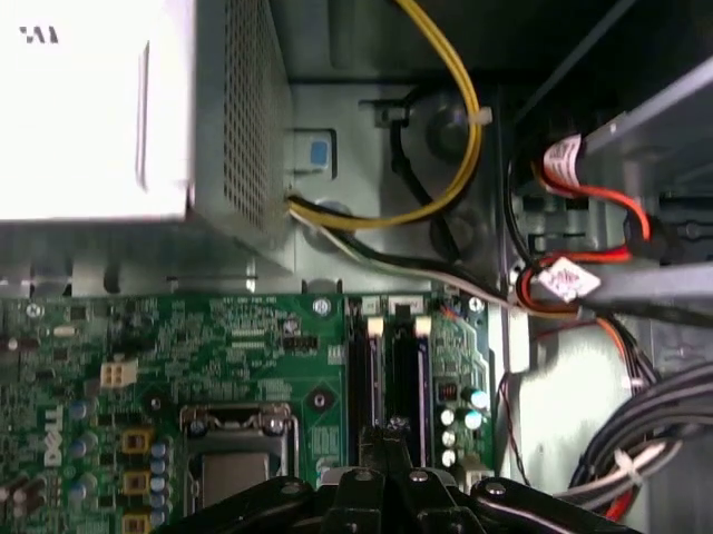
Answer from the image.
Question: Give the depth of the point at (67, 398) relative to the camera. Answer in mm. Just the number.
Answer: 201

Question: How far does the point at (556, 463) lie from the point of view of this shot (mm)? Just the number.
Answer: 220

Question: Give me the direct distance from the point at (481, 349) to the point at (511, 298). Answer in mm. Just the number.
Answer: 30

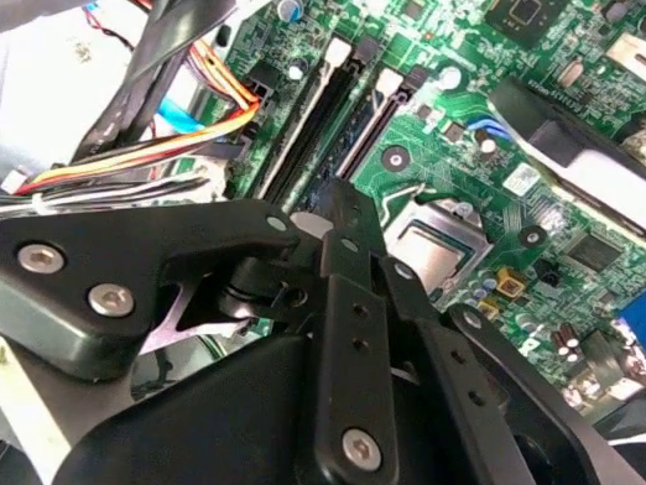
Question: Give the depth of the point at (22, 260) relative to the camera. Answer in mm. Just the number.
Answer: 72

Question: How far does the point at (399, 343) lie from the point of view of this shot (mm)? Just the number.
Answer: 108

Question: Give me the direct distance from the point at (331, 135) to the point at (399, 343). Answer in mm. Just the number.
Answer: 111

